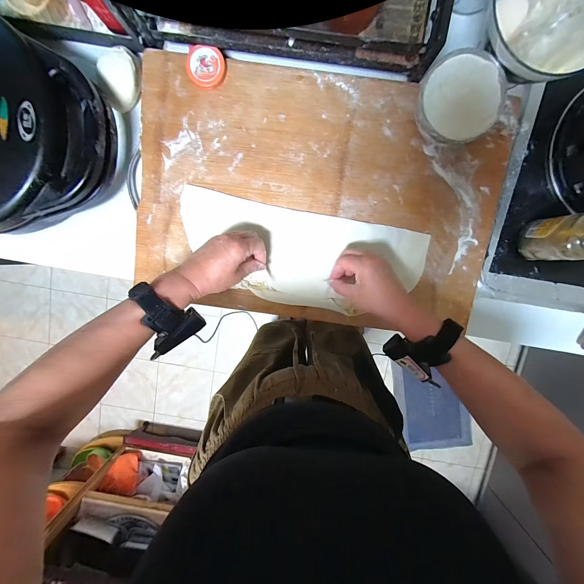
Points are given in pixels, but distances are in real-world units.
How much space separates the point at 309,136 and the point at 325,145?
0.096ft

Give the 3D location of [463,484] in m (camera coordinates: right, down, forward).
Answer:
(0.960, 1.079, 1.442)

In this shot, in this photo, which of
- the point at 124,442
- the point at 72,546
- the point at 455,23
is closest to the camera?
the point at 455,23

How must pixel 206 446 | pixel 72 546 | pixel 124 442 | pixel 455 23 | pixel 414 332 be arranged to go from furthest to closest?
pixel 124 442 → pixel 72 546 → pixel 455 23 → pixel 206 446 → pixel 414 332

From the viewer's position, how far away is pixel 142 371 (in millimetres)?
1420

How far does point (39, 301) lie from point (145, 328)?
1.467m

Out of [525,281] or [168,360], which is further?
[168,360]

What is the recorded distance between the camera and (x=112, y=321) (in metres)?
0.280

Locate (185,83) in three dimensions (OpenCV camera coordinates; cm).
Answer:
(-17.1, -33.3, 41.0)

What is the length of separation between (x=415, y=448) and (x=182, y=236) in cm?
161.1

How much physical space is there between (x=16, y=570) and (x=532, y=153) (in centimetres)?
72.1

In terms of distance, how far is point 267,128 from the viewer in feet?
1.360

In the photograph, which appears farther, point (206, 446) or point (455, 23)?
point (455, 23)

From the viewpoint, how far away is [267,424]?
28.6cm

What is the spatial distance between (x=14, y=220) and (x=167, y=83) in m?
0.313

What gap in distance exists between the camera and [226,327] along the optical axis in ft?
4.487

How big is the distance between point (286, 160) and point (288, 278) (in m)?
0.194

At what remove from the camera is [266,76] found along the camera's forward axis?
40.2 centimetres

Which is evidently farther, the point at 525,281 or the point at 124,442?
the point at 124,442

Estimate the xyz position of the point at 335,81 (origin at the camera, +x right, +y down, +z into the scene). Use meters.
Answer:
(0.067, -0.329, 0.402)

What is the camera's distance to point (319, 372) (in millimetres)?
408

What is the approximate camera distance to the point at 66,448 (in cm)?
141.0

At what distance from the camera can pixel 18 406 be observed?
8.61 inches
